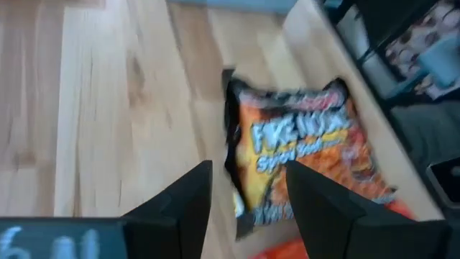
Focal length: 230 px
Query: How much further along its pointing direction must the tool tip go to reach the level of the red-orange Maruchan packet seen at (299, 126)? Report lengths in millimetres. A rough figure will do. Use a full sentence.
Result: The red-orange Maruchan packet seen at (299, 126) lies ahead of the gripper tips, along the gripper axis, by 66mm.
Query: Give the two-axis move, ignoring depth, that centers the gripper on the red-orange Maruchan packet seen at (299, 126). Report lengths in millimetres. A rough figure will do. Use a full sentence.
Result: Centering the claw on the red-orange Maruchan packet seen at (299, 126) means moving it 40mm right and 0mm up.
